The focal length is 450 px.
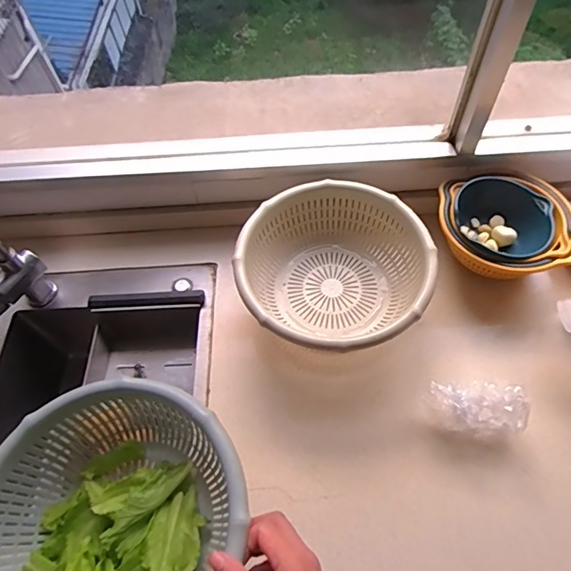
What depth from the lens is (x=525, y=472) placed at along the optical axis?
1.882 feet

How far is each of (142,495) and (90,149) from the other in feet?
1.86

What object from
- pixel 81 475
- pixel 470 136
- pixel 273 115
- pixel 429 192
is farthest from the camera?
pixel 273 115

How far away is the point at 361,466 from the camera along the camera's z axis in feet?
1.93

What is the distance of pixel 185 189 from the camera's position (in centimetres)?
76.9

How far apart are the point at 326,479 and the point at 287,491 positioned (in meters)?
0.05

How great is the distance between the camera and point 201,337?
71.2cm

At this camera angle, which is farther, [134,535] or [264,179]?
[264,179]

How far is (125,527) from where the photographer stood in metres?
0.49

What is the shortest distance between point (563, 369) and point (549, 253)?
0.553 ft

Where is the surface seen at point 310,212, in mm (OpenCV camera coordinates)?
(41, -121, 743)

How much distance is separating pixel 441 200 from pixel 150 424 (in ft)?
1.77

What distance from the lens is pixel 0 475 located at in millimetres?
480

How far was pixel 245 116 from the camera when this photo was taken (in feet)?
2.74

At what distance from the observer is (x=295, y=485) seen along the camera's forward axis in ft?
1.92

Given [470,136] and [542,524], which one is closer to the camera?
[542,524]

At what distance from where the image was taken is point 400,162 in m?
0.74

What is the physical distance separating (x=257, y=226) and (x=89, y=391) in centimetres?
32.8

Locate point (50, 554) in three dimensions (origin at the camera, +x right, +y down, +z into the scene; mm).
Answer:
(-264, 302, 505)

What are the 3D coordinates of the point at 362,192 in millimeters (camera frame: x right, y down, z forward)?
(122, -147, 712)

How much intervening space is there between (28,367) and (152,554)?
0.54 meters

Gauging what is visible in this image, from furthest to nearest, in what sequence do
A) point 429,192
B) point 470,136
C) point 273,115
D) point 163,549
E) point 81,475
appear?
point 273,115, point 429,192, point 470,136, point 81,475, point 163,549

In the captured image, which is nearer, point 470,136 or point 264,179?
point 470,136
